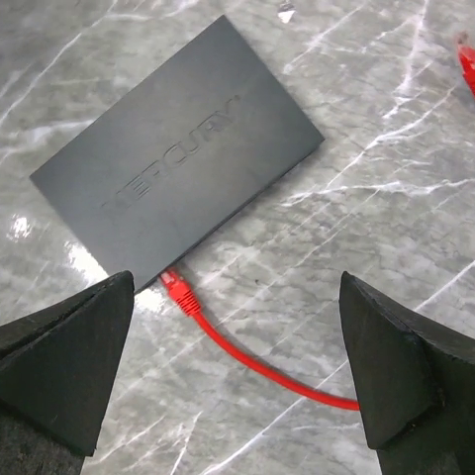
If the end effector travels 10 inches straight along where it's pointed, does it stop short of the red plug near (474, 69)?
no
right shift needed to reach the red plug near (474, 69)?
yes
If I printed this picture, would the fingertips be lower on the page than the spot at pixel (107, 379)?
no
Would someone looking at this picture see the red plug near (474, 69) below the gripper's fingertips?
no
